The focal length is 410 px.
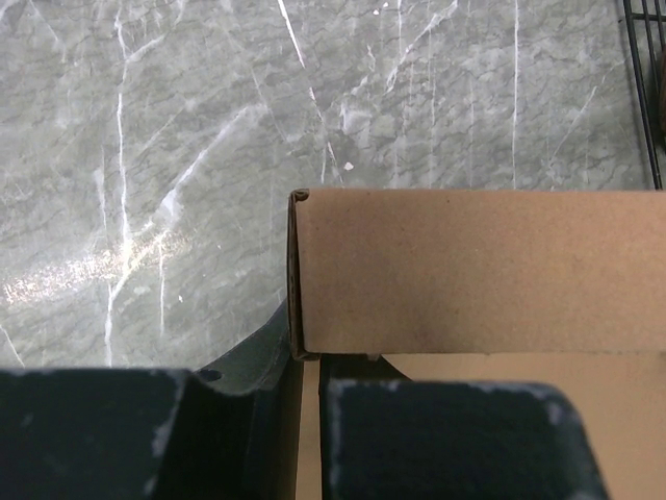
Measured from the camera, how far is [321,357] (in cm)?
9.0

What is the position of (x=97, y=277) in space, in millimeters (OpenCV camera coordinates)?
(-140, 15, 241)

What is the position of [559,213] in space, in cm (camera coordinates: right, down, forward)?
(4.9, -0.9, 8.7)

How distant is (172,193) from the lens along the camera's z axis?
10.06 inches

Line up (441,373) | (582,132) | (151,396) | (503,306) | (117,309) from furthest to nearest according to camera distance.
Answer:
(582,132) → (117,309) → (441,373) → (503,306) → (151,396)

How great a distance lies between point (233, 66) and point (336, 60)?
0.073 m

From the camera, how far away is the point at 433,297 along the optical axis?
8.5 cm

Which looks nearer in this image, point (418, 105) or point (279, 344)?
point (279, 344)

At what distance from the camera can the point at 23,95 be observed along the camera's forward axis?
237 mm

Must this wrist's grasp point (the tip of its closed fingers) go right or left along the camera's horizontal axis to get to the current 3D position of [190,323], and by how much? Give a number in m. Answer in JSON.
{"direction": "left", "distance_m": 0.082}

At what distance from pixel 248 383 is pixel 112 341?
0.687ft

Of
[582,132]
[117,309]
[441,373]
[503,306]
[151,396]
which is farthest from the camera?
[582,132]

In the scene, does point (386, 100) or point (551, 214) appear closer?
point (551, 214)

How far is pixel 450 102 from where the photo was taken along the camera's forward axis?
0.314 meters

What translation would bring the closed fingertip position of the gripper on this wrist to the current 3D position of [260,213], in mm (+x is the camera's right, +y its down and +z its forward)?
(-41, -44, 120)

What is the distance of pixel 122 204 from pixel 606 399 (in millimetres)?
299

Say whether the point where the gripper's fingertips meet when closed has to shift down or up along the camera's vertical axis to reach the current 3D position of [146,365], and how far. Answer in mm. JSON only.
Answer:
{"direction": "down", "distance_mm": 50}

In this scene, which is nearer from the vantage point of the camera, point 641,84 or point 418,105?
point 418,105

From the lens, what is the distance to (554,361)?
218 millimetres

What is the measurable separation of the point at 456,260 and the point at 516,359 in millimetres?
161

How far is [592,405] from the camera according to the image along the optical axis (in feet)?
0.717

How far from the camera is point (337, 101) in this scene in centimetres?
28.9

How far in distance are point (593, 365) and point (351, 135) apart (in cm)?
20.6

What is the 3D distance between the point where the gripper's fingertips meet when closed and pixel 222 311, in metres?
0.128

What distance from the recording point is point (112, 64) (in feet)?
0.823

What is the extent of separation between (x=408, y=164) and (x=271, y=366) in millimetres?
246

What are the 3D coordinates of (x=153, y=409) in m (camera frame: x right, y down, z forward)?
(-0.014, 0.012, 0.032)
